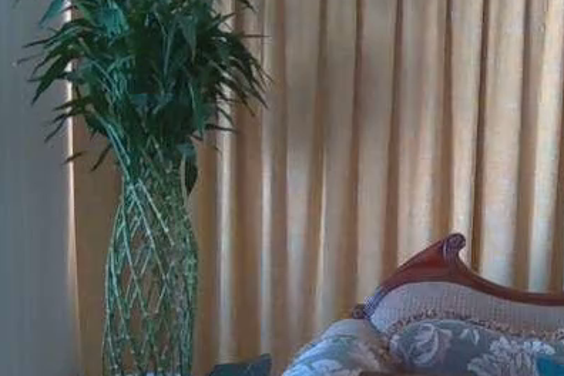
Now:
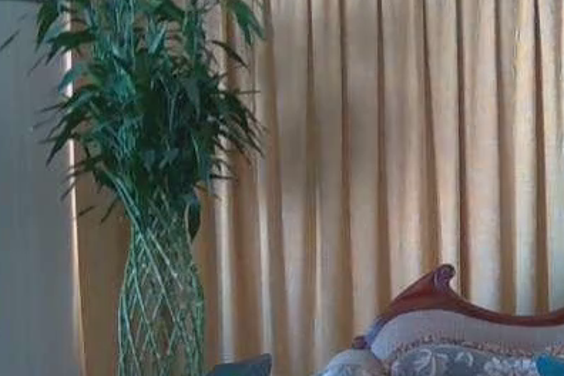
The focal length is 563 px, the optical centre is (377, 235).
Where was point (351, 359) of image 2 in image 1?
[348, 330]
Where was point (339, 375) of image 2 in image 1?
[334, 346]
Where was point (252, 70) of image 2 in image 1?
[261, 14]
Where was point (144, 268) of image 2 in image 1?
[135, 221]
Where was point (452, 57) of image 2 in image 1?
[476, 10]
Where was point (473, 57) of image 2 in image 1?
[500, 11]
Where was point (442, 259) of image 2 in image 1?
[452, 228]
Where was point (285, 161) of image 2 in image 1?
[292, 115]
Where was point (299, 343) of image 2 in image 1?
[299, 308]
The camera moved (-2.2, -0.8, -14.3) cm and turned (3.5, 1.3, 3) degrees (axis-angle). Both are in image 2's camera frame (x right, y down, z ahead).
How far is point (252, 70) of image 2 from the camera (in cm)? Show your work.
In image 1: (261, 14)
Lens distortion: small
With the camera's turn undone = (261, 14) rotated by (-3.5, -1.3, -3) degrees = (240, 58)
Shift in x = 240 - 252 = -12 px
Pixels from centre = 240 - 377 = -137 px
Depth = (focal length * move right - pixels from centre * move ahead) / shift = (563 * (-2.2) - (-137) * (-14.3)) / (-12) = (-1238.6 - 1959.1) / (-12) = -3197.7 / (-12) = 266.5 cm
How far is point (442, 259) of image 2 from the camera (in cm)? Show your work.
In image 1: (452, 228)
Lens distortion: small
With the camera's turn undone = (452, 228) rotated by (-3.5, -1.3, -3) degrees = (440, 259)
Shift in x = 440 - 442 = -2 px, too small to triangulate
Estimated depth: about 254.9 cm
